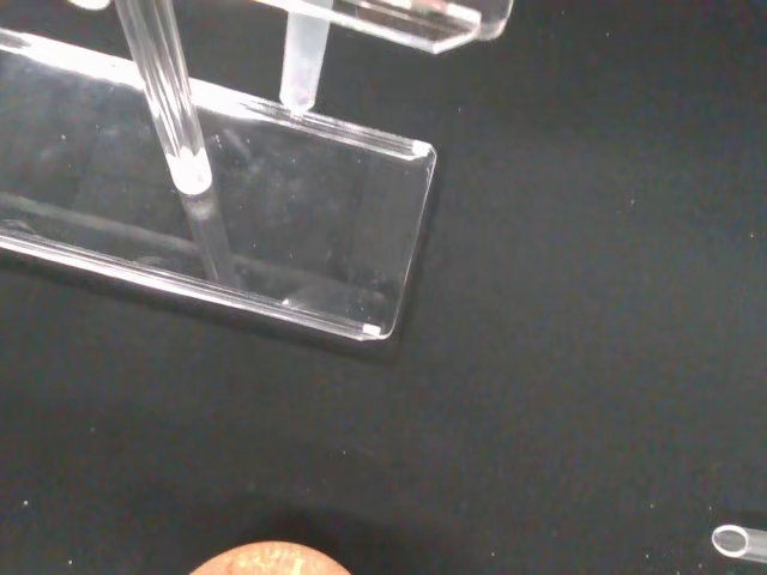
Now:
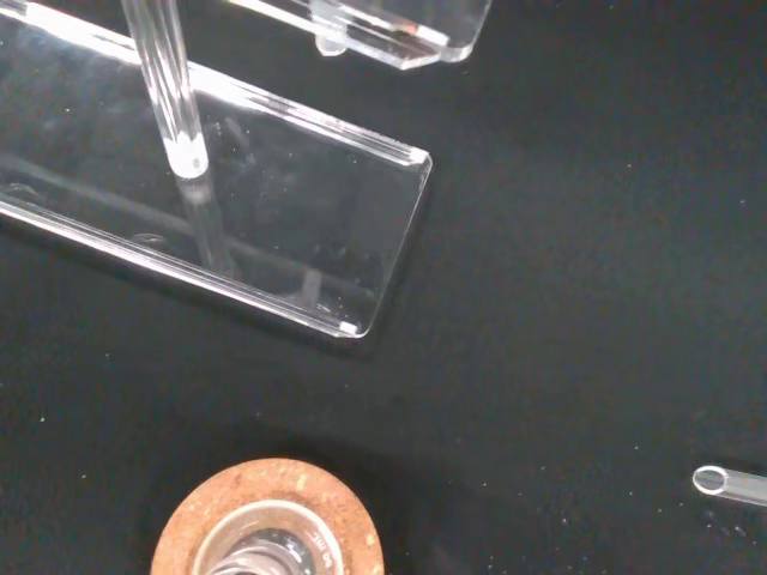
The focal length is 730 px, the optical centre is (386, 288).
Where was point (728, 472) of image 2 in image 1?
[749, 532]
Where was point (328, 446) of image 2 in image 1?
[327, 517]
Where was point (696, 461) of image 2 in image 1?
[715, 517]
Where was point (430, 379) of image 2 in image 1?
[432, 439]
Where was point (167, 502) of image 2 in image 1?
out of view
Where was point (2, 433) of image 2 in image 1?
out of view
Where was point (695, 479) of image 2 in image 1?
[715, 540]
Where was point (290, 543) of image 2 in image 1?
out of view
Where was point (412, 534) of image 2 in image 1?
out of view
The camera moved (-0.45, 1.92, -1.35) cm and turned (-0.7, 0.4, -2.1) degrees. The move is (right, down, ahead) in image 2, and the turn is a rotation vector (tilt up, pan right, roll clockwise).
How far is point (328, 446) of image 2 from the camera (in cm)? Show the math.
Same point in image 1: (327, 517)
Lens distortion: small
Without the rotation = (327, 517) rotated by (0.7, -0.4, 2.1) degrees = (314, 505)
Parallax in y = 505 - 446 = 59 px
Pixels from centre = 505 - 288 = 217 px
Depth = (focal length * move down - pixels from centre * move ahead) / parallax = (730 * 1.92 - 217 * (-1.35)) / 59 = (1401.6 - (-292.95)) / 59 = 1694.55 / 59 = 28.7 cm
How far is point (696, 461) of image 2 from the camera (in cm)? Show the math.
Same point in image 1: (715, 517)
Lens distortion: small
Without the rotation = (715, 517) rotated by (0.7, -0.4, 2.1) degrees = (699, 518)
Parallax in y = 518 - 461 = 57 px
Pixels from centre = 518 - 288 = 230 px
Depth = (focal length * move down - pixels from centre * move ahead) / parallax = (730 * 1.92 - 230 * (-1.35)) / 57 = (1401.6 - (-310.5)) / 57 = 1712.1 / 57 = 30.0 cm
